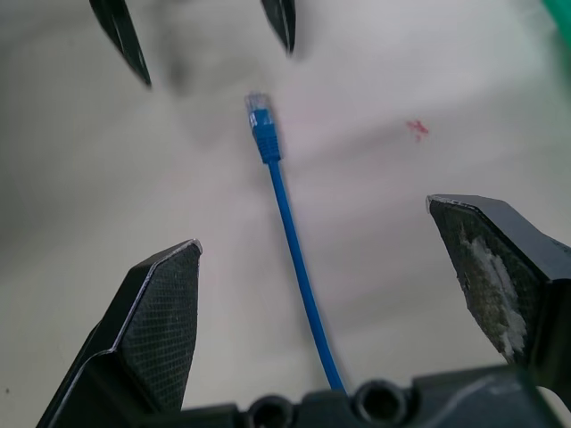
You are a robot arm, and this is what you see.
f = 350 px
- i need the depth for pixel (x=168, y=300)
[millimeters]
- Roughly 79 millimeters.
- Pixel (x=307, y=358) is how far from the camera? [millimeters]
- I'd estimate 149 millimeters.
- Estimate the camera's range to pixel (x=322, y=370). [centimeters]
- It's roughly 14.6 centimeters from the lens.
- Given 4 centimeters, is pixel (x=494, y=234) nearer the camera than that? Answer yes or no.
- No.
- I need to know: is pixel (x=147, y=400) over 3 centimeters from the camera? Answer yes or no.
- Yes.
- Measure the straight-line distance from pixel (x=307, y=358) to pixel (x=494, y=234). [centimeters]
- 10.2 centimeters or so.
